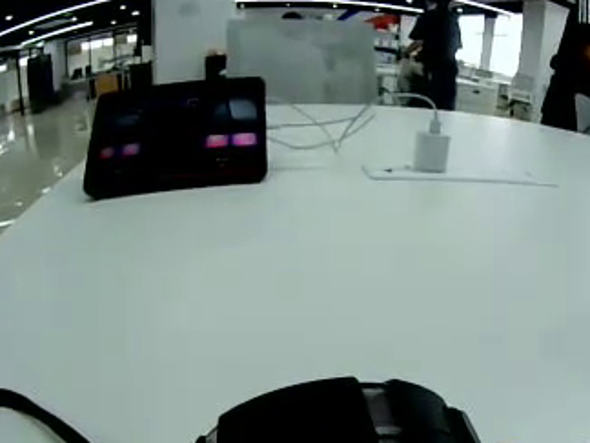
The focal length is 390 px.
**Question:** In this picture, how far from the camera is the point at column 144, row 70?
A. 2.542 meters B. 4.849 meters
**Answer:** B

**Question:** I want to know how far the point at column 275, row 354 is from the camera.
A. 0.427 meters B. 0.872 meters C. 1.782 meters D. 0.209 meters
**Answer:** D

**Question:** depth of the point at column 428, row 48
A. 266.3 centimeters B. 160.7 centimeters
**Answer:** A

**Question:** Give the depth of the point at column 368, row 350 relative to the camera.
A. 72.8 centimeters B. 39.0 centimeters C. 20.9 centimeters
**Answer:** C

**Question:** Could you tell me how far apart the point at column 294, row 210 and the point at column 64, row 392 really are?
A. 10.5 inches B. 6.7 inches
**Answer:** A

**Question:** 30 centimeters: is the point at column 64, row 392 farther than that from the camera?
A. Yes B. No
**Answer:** B

